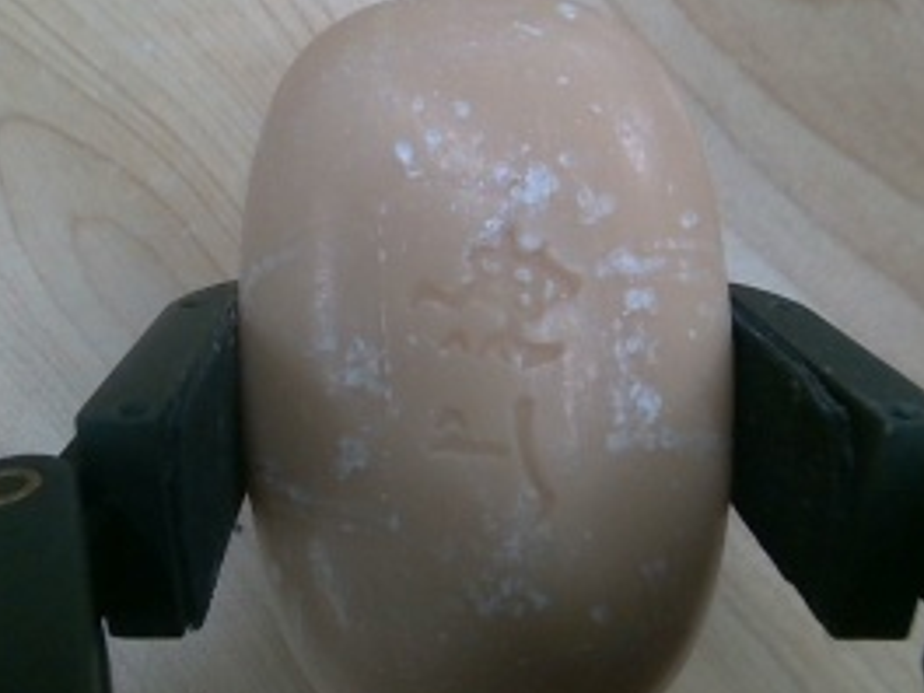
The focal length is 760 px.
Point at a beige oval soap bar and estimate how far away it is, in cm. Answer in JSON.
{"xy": [484, 299], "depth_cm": 7.5}
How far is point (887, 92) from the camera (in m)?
0.13
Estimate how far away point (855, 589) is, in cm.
7.1
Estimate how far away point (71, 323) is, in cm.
12.8
